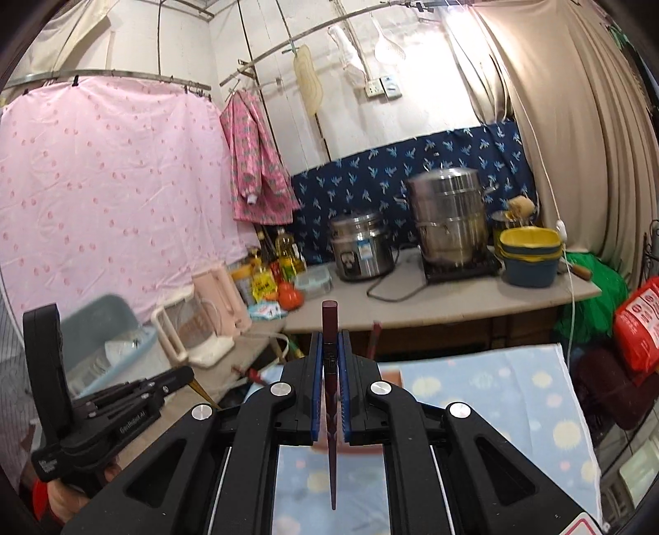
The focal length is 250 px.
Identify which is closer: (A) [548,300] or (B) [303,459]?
(B) [303,459]

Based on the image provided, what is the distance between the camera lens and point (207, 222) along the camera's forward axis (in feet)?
3.537

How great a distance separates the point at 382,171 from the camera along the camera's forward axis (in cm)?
109.5

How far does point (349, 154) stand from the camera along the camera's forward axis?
3.985ft

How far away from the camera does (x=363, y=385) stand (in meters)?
0.081

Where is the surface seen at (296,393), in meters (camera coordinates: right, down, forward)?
(-0.012, 0.039, 0.079)

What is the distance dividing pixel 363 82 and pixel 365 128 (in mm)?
296

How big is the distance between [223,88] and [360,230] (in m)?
1.202

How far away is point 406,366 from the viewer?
1.814 ft

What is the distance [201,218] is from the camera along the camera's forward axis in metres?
1.027

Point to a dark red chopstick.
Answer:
[330,371]

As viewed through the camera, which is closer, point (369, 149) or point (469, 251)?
point (469, 251)

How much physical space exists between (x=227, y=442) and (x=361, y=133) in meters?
1.356

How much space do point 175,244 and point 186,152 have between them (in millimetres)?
448

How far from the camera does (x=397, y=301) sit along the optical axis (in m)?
0.805

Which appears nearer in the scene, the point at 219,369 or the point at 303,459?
the point at 303,459

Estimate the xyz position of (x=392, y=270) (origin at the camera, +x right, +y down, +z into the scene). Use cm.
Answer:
(26.0, -2.8, 106.9)

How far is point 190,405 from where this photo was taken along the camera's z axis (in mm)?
497
